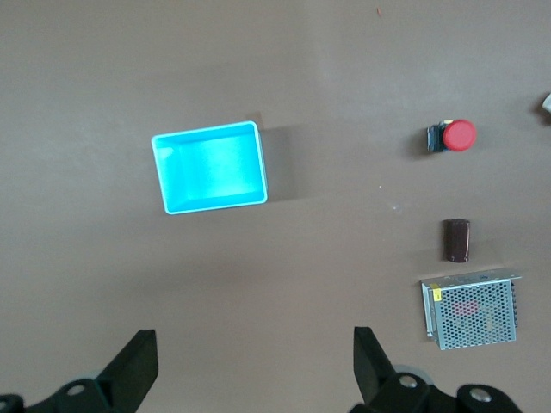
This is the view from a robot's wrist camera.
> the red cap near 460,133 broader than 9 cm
no
